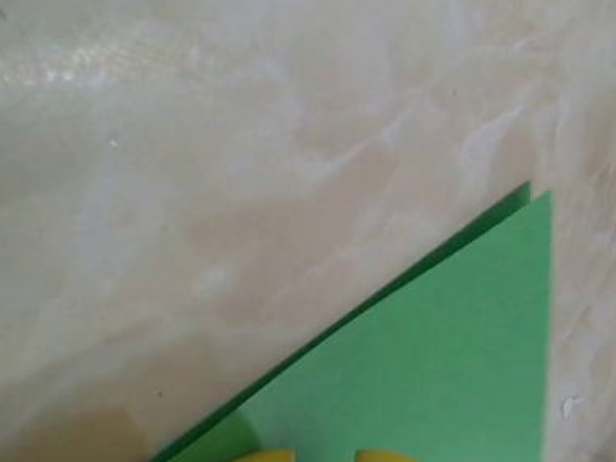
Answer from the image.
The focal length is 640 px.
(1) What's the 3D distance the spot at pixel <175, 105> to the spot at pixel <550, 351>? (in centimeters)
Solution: about 12.9 cm
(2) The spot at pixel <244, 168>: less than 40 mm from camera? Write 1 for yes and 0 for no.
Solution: 0
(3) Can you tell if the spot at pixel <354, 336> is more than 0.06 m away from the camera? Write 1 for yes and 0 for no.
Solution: 1
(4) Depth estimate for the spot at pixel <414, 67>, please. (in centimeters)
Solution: about 9.7 cm
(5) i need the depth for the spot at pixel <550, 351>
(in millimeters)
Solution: about 162 mm
